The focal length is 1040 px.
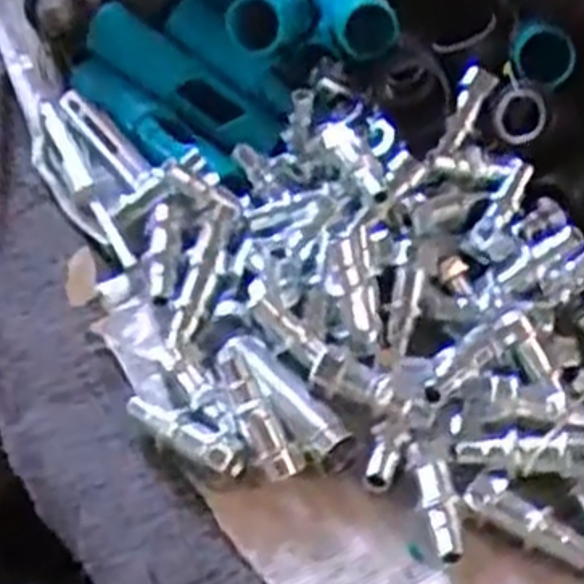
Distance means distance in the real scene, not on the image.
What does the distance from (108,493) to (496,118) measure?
267 mm

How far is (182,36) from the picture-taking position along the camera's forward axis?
1.943 ft

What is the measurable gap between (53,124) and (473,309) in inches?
9.57

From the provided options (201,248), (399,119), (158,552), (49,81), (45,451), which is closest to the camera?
(158,552)

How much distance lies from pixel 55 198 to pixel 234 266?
113mm

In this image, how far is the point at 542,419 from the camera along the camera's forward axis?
0.414 m

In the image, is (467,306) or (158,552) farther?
(467,306)

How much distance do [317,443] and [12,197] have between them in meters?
0.226

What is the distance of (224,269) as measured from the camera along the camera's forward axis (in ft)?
1.551

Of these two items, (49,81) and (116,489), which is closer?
(116,489)

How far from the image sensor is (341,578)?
387 millimetres

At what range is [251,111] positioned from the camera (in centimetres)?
57.1

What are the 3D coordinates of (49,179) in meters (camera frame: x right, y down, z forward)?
(-0.121, -0.056, 0.534)

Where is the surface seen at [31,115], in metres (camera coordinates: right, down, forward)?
(-0.136, -0.092, 0.564)

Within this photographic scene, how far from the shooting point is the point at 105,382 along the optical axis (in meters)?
0.450

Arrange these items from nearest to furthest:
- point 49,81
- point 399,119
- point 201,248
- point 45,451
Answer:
point 45,451 → point 201,248 → point 399,119 → point 49,81

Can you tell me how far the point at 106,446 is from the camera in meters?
0.429

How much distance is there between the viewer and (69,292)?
48.9cm

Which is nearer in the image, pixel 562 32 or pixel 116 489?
pixel 116 489

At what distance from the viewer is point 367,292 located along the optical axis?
1.490 feet

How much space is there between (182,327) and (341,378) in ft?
0.271

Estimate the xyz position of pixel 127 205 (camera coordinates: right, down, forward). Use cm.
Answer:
(-8.0, -4.2, 51.8)

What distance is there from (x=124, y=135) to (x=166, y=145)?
0.074ft
